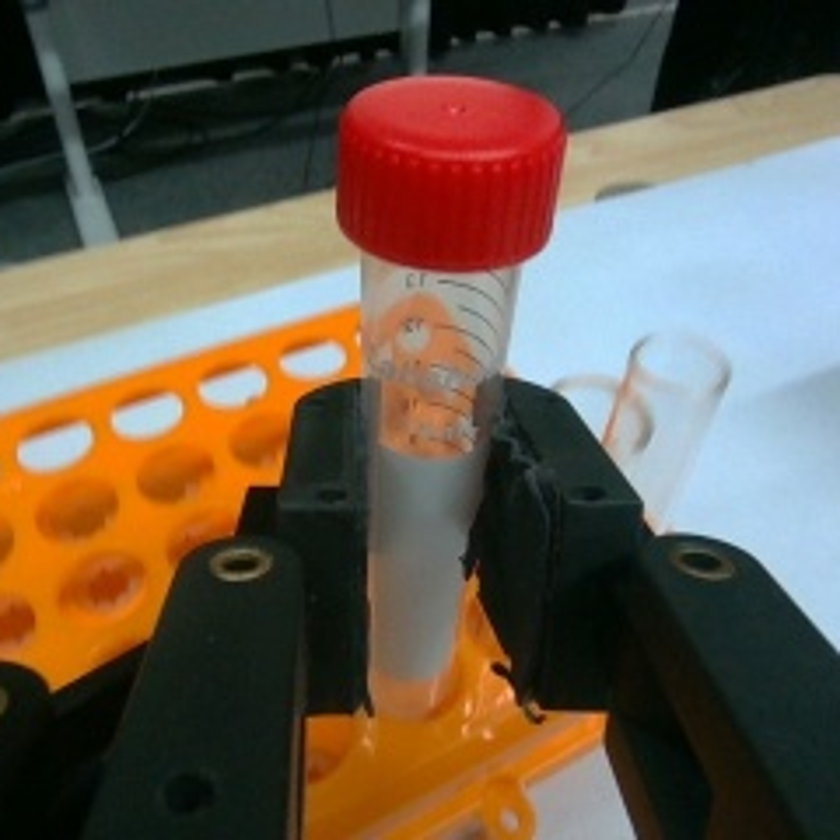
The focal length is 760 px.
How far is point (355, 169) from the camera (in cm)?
6.9
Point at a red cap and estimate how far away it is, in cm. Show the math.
Pixel: (449, 141)
Opposite edges: (342, 168), (558, 180)
Span in the image = √((558 − 342)² + (180 − 168)²) = 216 px
Actual span ≈ 1.9 cm
Depth = focal length × actual span / span in the image = 760 × 1.9 / 216 = 6.7 cm
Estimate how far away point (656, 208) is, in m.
0.349
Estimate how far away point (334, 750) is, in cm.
12.3
